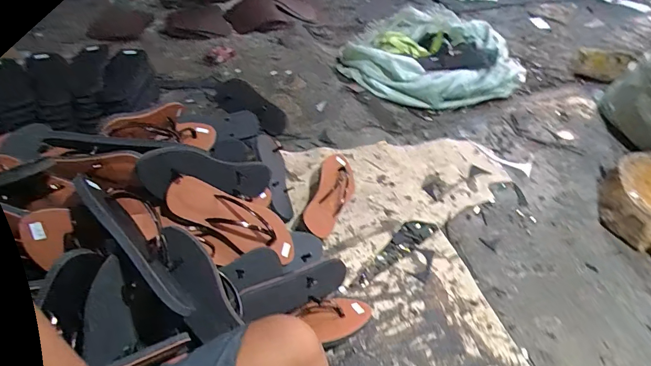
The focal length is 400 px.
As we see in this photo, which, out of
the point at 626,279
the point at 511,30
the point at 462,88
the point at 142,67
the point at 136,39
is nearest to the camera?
the point at 626,279

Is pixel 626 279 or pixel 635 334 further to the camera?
pixel 626 279

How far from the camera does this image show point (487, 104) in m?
1.307

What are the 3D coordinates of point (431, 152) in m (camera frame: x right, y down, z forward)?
(0.280, -0.080, 1.059)

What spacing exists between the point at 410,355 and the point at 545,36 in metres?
1.913

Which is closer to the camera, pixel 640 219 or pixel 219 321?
pixel 219 321

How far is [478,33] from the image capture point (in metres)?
1.422

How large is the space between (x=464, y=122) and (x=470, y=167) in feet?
0.752

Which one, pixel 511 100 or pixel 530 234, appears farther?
pixel 511 100

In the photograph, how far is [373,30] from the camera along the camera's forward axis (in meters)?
1.645

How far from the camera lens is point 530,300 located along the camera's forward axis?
77.9 cm

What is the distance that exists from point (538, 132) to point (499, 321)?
71.4 centimetres

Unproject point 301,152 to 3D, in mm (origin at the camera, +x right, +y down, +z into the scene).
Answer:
(-61, -79, 1027)

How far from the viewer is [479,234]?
892 mm

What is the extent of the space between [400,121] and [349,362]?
0.743 meters

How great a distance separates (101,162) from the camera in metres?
0.618

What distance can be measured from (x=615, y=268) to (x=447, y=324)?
0.433m

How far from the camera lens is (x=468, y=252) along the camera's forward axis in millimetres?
857

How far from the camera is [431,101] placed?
1.324 meters

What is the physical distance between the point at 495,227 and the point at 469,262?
0.139 meters

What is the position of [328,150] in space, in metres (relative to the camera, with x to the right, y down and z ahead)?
(0.009, -0.084, 1.027)

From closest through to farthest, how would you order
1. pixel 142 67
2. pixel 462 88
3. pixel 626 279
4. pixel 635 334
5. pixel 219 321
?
1. pixel 219 321
2. pixel 635 334
3. pixel 626 279
4. pixel 142 67
5. pixel 462 88

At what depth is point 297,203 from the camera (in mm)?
916
